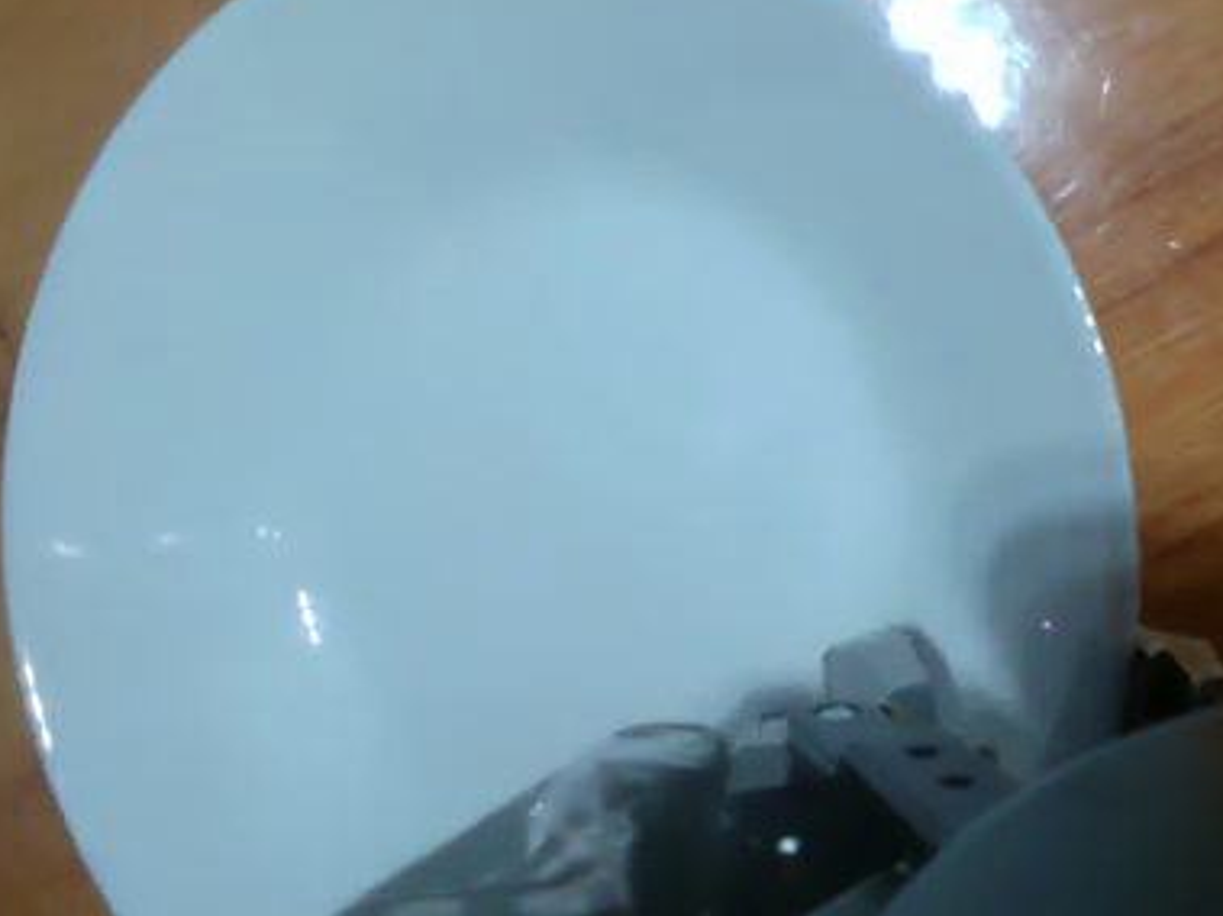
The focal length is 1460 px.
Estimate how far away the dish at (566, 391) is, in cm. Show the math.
Real span ≈ 17.9 cm
Edges: (3, 490), (1066, 260)
Span in the image = sqrt((1066 - 3)^2 + (490 - 260)^2) = 1088 px
Distance = focal length * real span / span in the image = 1460 * 17.9 / 1088 = 24.0 cm
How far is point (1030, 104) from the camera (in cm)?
26.5
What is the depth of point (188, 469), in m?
0.25
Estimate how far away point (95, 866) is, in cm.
24.4
